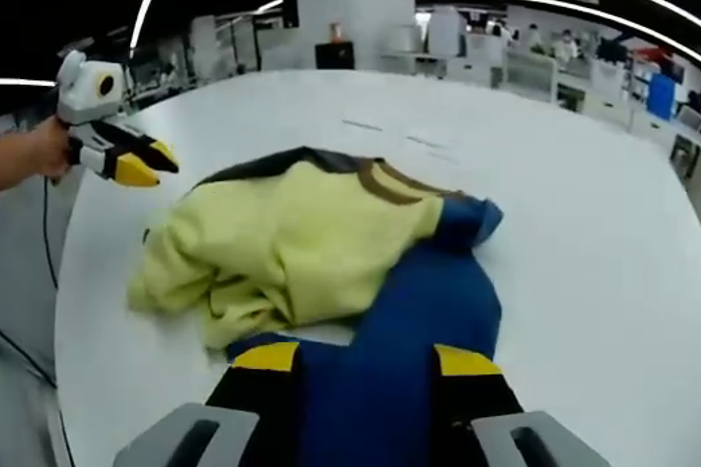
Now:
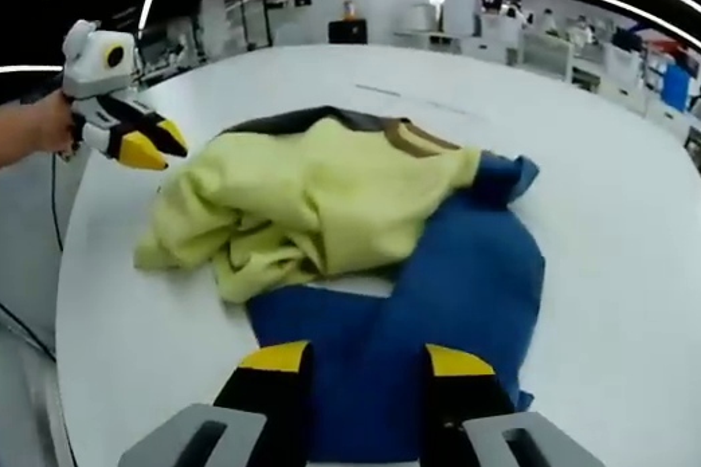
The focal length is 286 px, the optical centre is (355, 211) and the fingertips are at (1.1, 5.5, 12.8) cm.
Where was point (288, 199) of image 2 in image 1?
[258, 254]
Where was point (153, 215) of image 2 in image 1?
[140, 263]
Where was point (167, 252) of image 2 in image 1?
[154, 300]
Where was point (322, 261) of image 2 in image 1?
[291, 312]
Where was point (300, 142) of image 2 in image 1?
[275, 189]
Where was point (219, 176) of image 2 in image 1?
[197, 231]
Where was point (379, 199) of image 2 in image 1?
[343, 252]
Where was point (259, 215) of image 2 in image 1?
[233, 270]
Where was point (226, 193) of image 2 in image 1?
[203, 249]
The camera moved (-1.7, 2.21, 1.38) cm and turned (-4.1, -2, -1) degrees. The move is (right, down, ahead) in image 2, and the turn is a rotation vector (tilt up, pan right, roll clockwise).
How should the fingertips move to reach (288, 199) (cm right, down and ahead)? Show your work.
Match in image 1: (258, 254)
Lens distortion: too large to triangulate
Estimated depth ≈ 16.1 cm
Right of the camera = (x - centre x) · depth / focal length = (288 - 355) · 16.1 / 286 = -3.8 cm
Down from the camera = (y - centre y) · depth / focal length = (199 - 211) · 16.1 / 286 = -0.7 cm
From the fingertips = (right, down, depth) - fingertips = (-3.8, -0.7, 16.1) - (1.1, 5.5, 12.8) = (-4.9, -6.2, 3.3) cm
If I closed now, would that point be between the fingertips? no
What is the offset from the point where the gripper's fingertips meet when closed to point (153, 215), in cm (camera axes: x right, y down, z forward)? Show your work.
Match in image 1: (140, 263)
Lens distortion: too large to triangulate
Estimated depth ≈ 16.0 cm
Right of the camera ≈ -13.7 cm
Down from the camera ≈ 0.2 cm
From the fingertips = (right, down, depth) - fingertips = (-13.7, 0.2, 16.0) - (1.1, 5.5, 12.8) = (-14.8, -5.3, 3.2) cm
If I closed now, would that point be between the fingertips? no
